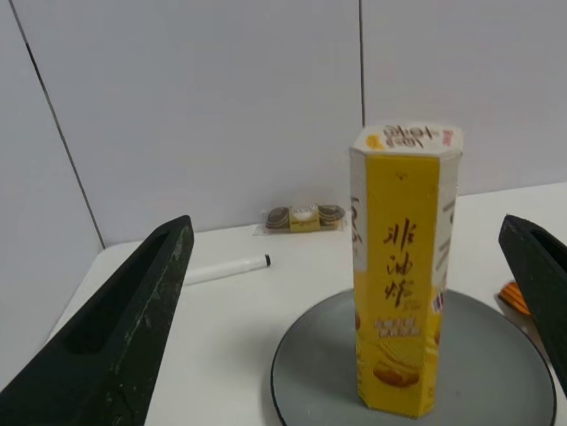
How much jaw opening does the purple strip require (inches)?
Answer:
There isn't a purple strip in this view.
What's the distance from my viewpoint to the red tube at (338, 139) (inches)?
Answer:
I can't see the red tube here.
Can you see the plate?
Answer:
Yes
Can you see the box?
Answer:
Yes
